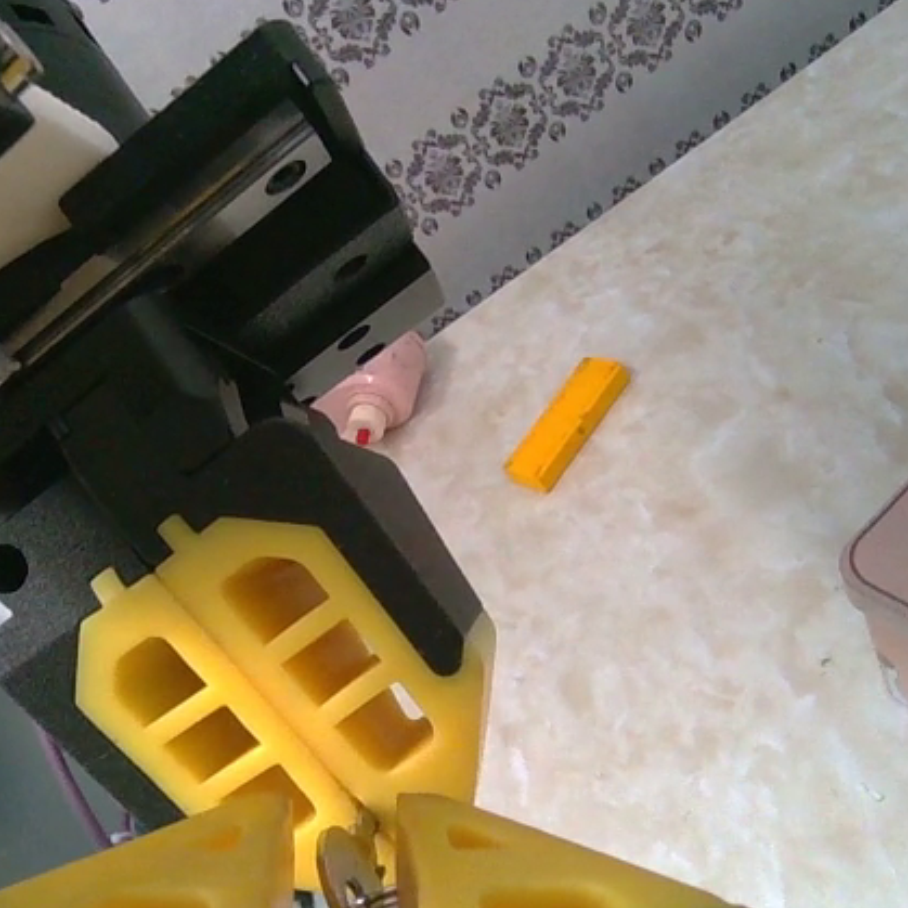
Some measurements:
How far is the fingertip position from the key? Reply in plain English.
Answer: Around 1.8 cm, I'd say.
